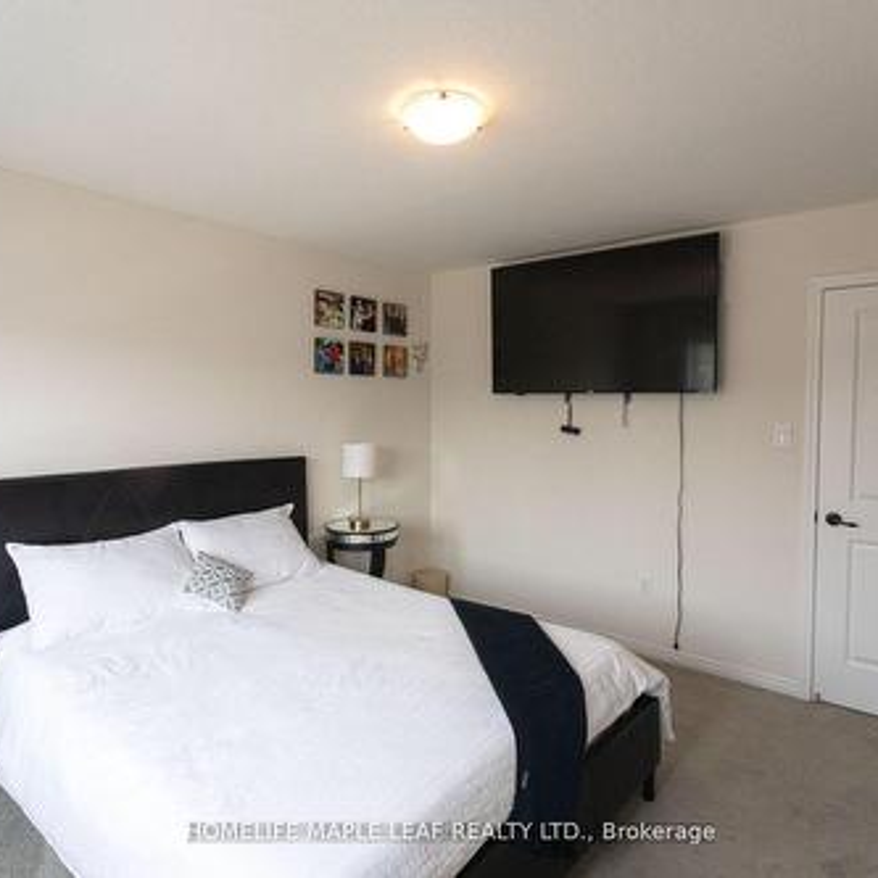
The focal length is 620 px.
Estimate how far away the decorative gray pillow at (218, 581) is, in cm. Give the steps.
Opposite edges: (189, 572), (250, 592)
Physical span ≈ 27.2 cm
Span in pixels = √((250 - 189)² + (592 - 572)²) = 64 px
Depth = focal length × physical span / span in pixels = 620 × 27.2 / 64 = 263.5 cm
